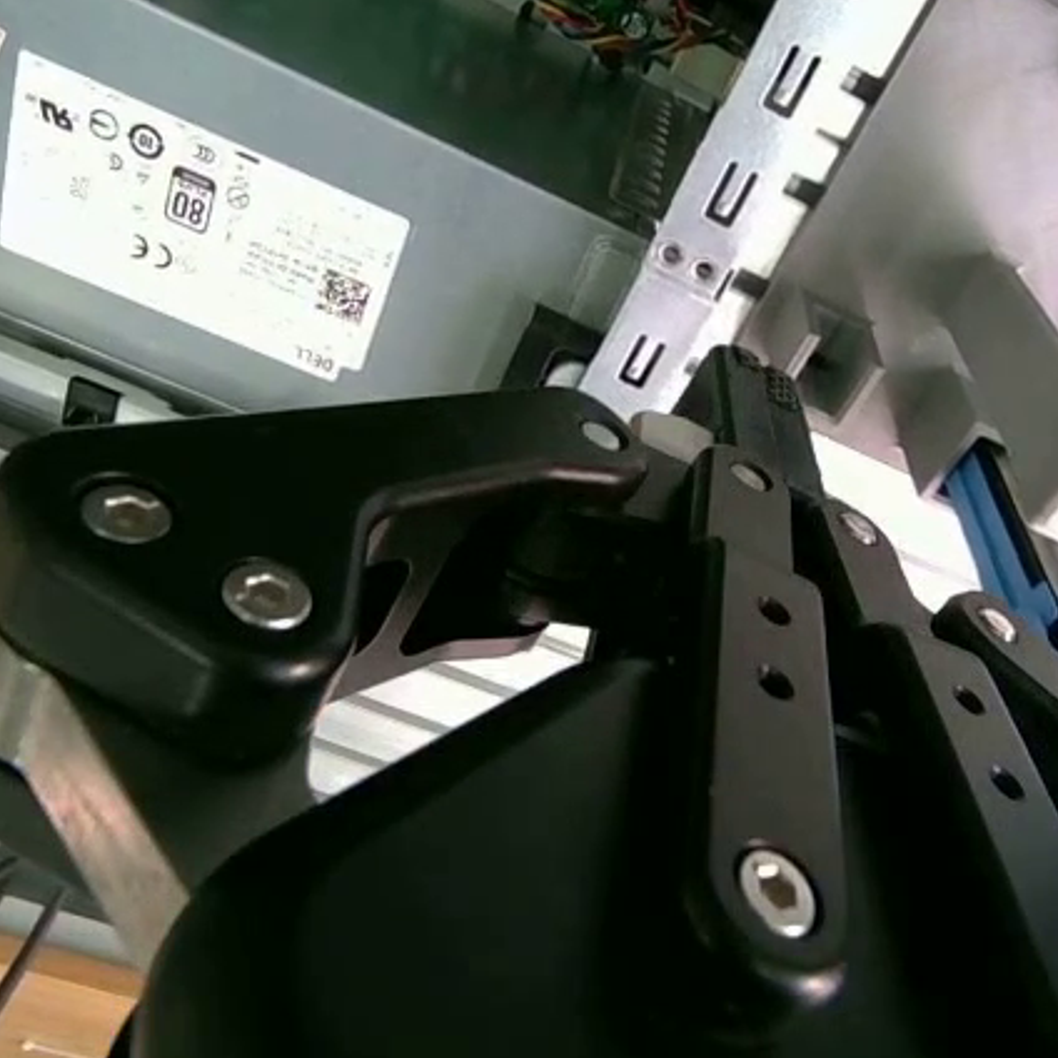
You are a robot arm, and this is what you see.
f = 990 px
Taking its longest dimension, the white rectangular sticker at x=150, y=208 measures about 3.0 inches.
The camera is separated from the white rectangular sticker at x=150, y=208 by 7.8 inches.
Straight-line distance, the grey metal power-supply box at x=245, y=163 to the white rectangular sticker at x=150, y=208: 0.9 inches.
